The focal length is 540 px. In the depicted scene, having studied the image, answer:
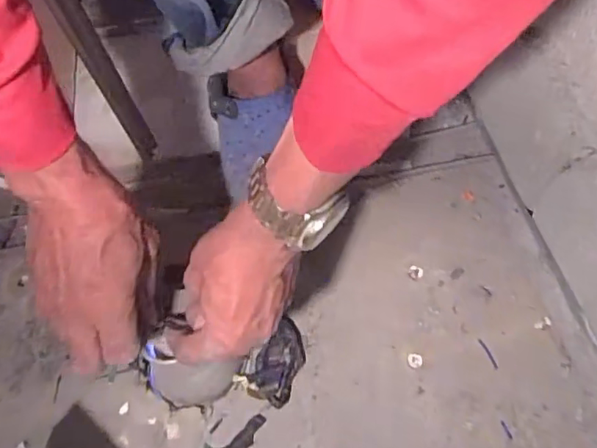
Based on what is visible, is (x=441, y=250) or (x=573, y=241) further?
(x=441, y=250)

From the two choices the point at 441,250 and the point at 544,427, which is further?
the point at 441,250

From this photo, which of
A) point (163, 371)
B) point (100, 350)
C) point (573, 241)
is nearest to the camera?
point (100, 350)

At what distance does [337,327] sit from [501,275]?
8.06 inches

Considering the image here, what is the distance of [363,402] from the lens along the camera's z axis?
62.5 centimetres

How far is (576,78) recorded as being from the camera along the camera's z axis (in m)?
0.469

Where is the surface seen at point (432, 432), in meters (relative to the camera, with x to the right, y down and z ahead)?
(0.142, 0.210, 0.611)

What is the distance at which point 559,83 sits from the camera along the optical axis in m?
0.499

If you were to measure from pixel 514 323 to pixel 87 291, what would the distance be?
18.52 inches

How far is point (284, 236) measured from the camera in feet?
1.105

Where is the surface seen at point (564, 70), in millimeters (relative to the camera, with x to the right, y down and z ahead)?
(251, -146, 481)

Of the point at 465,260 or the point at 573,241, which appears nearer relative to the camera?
the point at 573,241

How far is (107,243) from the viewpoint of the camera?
1.242 ft

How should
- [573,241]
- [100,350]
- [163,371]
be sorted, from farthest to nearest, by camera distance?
1. [163,371]
2. [573,241]
3. [100,350]

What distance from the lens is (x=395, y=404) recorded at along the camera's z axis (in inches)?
24.52

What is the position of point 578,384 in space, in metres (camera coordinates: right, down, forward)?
(0.299, 0.164, 0.604)

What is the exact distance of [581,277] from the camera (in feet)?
1.933

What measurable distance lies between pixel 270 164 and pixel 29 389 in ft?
1.634

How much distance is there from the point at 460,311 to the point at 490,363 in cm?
6.1

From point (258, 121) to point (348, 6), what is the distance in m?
0.447

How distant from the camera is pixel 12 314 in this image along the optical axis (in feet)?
2.329

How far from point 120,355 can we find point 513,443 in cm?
41.0

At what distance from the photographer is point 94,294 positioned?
38.1 centimetres
